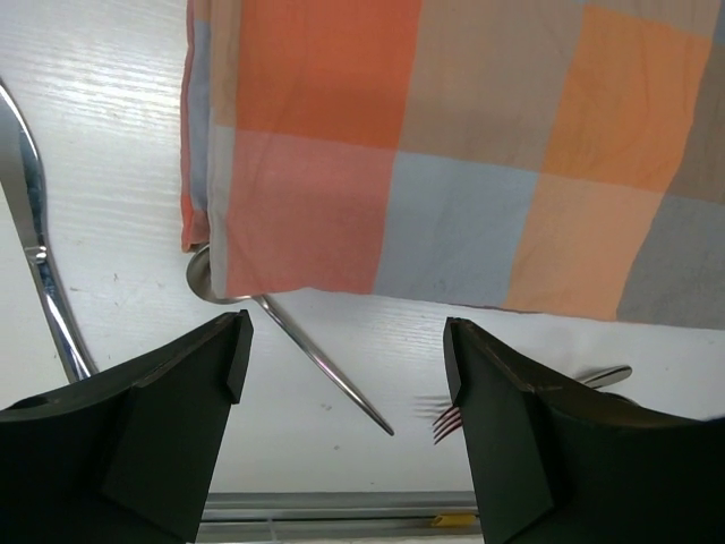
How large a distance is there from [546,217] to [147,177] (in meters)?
0.26

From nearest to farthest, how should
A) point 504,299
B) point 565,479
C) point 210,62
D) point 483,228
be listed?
point 565,479 → point 210,62 → point 483,228 → point 504,299

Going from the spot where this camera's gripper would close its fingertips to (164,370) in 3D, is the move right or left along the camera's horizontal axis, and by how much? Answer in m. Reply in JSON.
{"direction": "left", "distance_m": 0.036}

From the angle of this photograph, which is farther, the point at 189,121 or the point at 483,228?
the point at 483,228

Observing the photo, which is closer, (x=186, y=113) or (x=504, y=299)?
(x=186, y=113)

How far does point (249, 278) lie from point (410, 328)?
127mm

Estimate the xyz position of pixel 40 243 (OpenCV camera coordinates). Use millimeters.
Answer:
(-192, -20, 263)

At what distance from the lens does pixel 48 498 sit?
6.3 cm

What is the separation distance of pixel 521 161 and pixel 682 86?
124 millimetres

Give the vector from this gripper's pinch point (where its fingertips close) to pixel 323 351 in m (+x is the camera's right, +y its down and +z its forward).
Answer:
(-0.022, 0.039, 0.176)

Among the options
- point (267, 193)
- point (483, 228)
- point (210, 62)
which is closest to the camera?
point (210, 62)

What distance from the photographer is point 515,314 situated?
1.142 feet

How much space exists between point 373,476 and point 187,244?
0.24 meters

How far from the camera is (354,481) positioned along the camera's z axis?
0.37 m

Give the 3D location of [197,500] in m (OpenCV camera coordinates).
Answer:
(-0.042, 0.058, 0.113)

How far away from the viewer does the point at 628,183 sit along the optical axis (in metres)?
0.32

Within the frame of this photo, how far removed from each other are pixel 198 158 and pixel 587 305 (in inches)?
11.81

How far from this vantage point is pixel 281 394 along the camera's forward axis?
33.0 centimetres

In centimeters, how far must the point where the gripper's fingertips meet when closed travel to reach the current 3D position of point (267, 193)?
14.6

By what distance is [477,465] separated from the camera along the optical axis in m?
0.12

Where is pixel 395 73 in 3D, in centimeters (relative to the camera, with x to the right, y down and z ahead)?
(2.0, -12.1, 26.3)

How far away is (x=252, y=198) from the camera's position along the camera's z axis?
10.49 inches

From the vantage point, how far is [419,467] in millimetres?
380

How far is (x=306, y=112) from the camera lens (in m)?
0.26

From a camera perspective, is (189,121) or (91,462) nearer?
(91,462)

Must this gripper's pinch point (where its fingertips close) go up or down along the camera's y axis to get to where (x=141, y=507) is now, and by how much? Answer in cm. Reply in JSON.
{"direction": "down", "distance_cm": 2.8}

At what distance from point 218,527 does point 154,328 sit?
0.18 metres
